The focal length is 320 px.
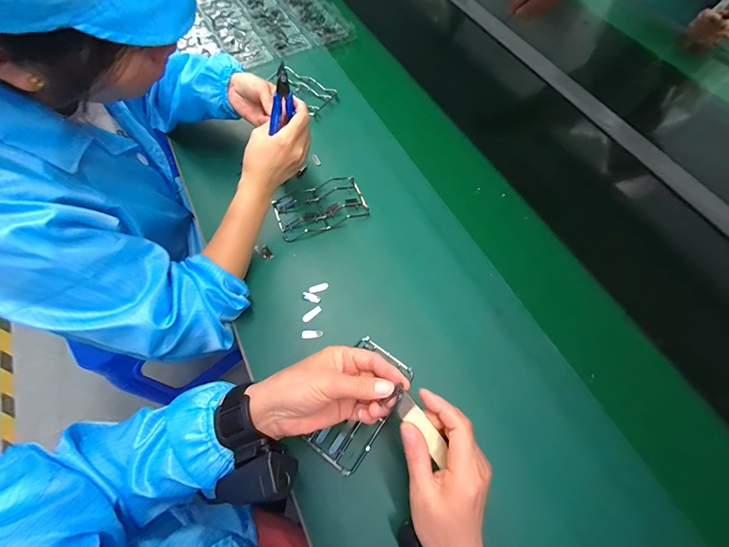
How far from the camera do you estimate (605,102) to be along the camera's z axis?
41.71 inches

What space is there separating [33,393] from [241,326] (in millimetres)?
1264

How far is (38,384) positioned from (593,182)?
213.5cm

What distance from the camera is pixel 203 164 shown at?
1.984 ft

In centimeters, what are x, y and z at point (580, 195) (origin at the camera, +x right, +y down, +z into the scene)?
(81.2, -29.5, 121.0)

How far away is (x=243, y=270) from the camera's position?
0.468 meters

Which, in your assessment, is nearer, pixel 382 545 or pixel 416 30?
pixel 382 545

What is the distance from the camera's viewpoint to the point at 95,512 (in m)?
0.244

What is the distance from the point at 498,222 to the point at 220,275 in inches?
18.67

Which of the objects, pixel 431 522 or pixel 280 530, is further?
pixel 280 530

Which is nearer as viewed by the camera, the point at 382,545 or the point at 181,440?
the point at 181,440

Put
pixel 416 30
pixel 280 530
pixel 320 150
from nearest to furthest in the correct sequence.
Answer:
pixel 280 530, pixel 320 150, pixel 416 30

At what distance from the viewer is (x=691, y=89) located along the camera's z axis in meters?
1.020

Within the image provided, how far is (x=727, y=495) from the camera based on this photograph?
0.551m

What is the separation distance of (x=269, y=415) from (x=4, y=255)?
0.282 metres

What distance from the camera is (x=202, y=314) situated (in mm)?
412

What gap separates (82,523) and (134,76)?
413mm

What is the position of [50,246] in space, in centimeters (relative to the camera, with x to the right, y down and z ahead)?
(-29.6, -2.6, 30.3)

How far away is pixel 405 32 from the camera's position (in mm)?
2003

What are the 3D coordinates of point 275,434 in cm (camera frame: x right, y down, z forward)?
(-8.0, 14.3, 28.7)

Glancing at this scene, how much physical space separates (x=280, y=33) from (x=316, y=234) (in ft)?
1.895

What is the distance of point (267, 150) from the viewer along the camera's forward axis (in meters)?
0.428

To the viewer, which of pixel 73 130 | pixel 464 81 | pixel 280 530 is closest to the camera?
pixel 73 130
